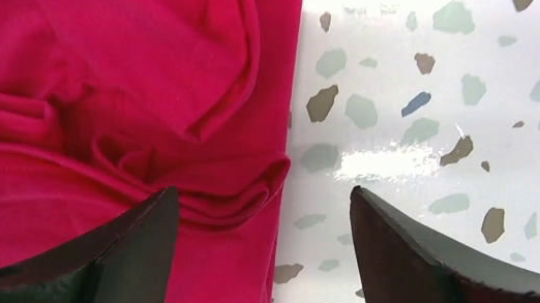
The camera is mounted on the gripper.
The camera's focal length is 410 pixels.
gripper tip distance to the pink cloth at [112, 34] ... 3.7 inches
